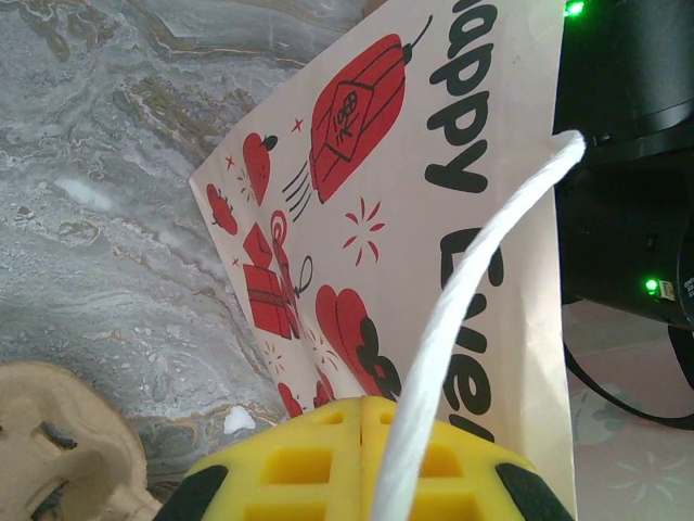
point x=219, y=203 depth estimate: 0.280 m
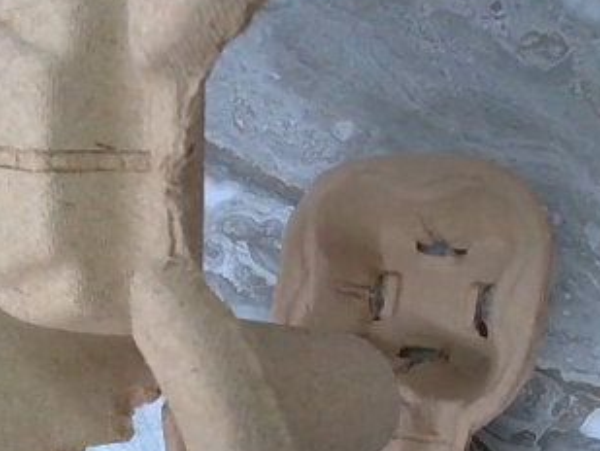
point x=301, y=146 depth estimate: 0.388 m
